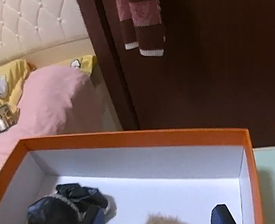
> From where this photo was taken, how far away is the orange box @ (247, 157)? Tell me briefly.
Somewhere near 17.0 centimetres.
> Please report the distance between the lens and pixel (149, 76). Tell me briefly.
81.7 centimetres from the camera.
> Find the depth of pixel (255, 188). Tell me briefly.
Approximately 13.7 centimetres.
